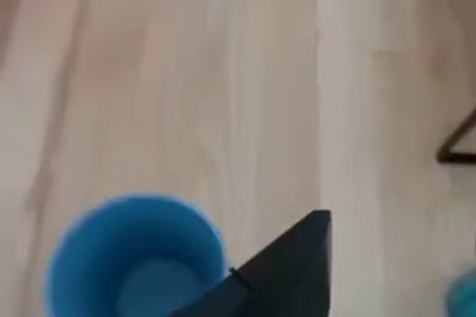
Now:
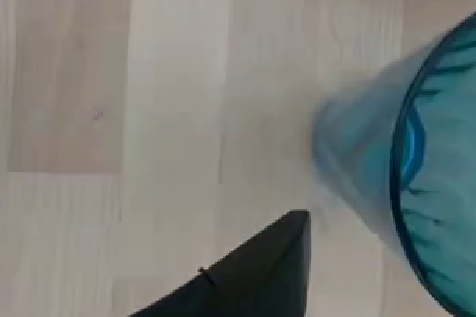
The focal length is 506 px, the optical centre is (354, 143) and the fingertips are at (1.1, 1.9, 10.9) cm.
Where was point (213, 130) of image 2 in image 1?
[379, 315]
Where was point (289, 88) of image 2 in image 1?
[425, 280]
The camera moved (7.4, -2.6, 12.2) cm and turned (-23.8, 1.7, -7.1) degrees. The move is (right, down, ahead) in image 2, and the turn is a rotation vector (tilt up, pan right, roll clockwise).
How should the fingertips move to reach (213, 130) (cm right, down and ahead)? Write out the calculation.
Match in image 1: (379, 315)
Lens distortion: small
Without the rotation = (379, 315) rotated by (23.8, -1.7, 7.1) degrees = (355, 100)
Shift in x = 355 - 213 = 142 px
Pixels from centre = 355 - 354 = 1 px
Depth = (focal length * move right - pixels from centre * move ahead) / shift = (506 * 7.4 - 1 * 12.2) / 142 = (3744.4 - 12.2) / 142 = 3732.2 / 142 = 26.3 cm
Right of the camera = (x - centre x) * depth / focal length = (213 - 354) * 26.3 / 506 = -7.3 cm
Down from the camera = (y - centre y) * depth / focal length = (130 - 143) * 26.3 / 506 = -0.7 cm
Offset = (right, down, depth) - fingertips = (-7.3, -0.7, 26.3) - (1.1, 1.9, 10.9) = (-8.4, -2.6, 15.4) cm
Between the fingers? no
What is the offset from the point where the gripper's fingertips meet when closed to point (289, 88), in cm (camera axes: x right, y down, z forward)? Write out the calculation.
Match in image 1: (425, 280)
Lens distortion: small
Without the rotation = (425, 280) rotated by (23.8, -1.7, 7.1) degrees = (404, 73)
Shift in x = 404 - 289 = 115 px
Pixels from centre = 404 - 354 = 50 px
Depth = (focal length * move right - pixels from centre * move ahead) / shift = (506 * 7.4 - 50 * 12.2) / 115 = (3744.4 - 610) / 115 = 3134.4 / 115 = 27.3 cm
Right of the camera = (x - centre x) * depth / focal length = (289 - 354) * 27.3 / 506 = -3.5 cm
Down from the camera = (y - centre y) * depth / focal length = (88 - 143) * 27.3 / 506 = -3.0 cm
Offset = (right, down, depth) - fingertips = (-3.5, -3.0, 27.3) - (1.1, 1.9, 10.9) = (-4.6, -4.9, 16.4) cm
Between the fingers? no
